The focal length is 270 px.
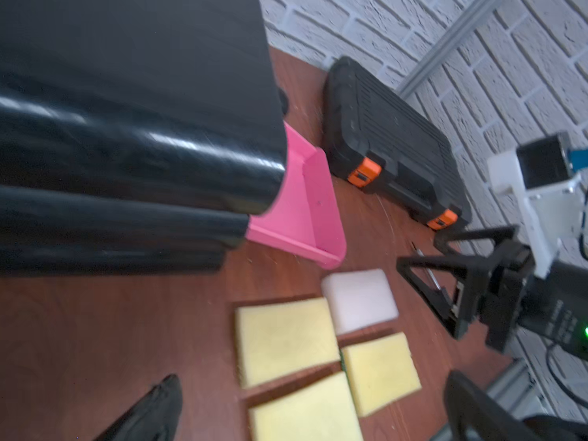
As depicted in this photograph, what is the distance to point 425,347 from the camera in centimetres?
40.4

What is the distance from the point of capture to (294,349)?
0.285 metres

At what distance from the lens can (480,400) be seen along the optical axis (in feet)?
0.230

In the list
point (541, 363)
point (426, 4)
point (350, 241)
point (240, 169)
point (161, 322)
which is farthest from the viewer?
point (426, 4)

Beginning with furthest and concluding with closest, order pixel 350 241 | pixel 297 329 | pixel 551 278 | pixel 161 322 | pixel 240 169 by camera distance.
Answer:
pixel 350 241 > pixel 297 329 > pixel 161 322 > pixel 551 278 > pixel 240 169

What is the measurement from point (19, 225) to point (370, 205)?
455mm

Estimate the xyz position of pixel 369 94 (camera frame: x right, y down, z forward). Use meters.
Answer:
(0.154, -0.234, 0.530)

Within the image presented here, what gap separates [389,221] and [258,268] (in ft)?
0.981

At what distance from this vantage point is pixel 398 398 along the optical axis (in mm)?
318

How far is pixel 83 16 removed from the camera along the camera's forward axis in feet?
0.437

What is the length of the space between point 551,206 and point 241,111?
0.721ft

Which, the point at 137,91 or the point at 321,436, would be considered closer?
the point at 137,91

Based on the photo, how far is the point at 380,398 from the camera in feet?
1.001

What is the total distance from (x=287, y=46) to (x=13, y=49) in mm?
595

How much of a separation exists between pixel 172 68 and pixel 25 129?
0.067m

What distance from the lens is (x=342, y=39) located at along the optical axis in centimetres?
62.8

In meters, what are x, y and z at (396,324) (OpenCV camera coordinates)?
(0.160, 0.152, 0.396)

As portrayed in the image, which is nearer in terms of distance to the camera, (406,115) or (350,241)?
(350,241)

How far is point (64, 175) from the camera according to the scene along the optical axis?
0.411 feet

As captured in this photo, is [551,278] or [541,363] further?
[541,363]

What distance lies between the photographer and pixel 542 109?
52.8cm

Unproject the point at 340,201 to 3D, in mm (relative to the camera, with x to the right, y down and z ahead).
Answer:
(82, -29, 459)
